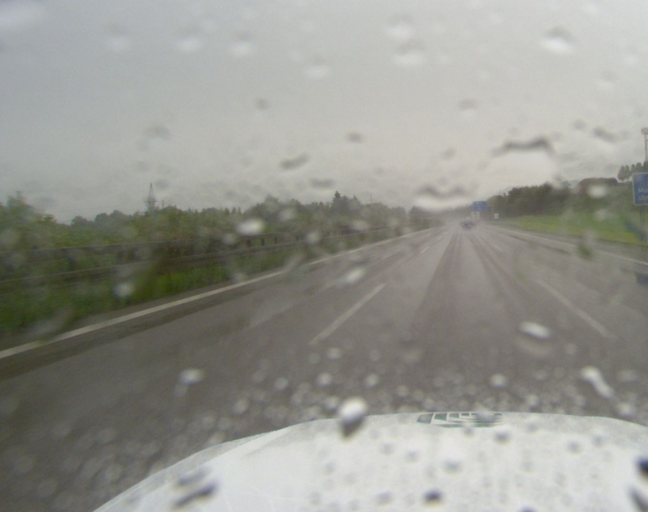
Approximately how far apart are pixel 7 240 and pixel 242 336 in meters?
4.03

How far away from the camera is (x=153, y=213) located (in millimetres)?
14355

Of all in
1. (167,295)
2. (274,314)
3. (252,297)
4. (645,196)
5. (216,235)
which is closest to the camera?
(274,314)

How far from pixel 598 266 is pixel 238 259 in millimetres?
22336

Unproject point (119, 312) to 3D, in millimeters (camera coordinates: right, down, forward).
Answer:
(-3440, 949, 10560)

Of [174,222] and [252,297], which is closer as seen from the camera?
[252,297]

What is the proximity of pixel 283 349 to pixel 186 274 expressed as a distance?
741 cm

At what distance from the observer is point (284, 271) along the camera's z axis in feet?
55.5

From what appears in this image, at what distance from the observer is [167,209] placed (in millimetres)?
14500

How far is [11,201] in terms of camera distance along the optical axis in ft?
31.8

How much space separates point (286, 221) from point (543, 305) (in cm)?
1544

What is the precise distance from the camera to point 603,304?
93.5 ft

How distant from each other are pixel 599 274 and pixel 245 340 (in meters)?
27.7

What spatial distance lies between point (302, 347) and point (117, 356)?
2.14 m

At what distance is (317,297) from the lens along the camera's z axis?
10.8 metres

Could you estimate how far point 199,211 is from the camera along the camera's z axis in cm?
1568

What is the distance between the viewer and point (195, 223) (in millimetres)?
15483

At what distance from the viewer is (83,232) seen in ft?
46.7

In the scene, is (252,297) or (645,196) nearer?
(252,297)

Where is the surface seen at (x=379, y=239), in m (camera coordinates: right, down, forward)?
(4.49, -1.26, 39.85)

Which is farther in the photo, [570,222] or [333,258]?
[570,222]

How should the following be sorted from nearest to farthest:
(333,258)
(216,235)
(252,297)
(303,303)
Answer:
(303,303) → (252,297) → (216,235) → (333,258)

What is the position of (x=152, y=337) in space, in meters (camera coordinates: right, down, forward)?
(-2.13, 1.04, 7.80)
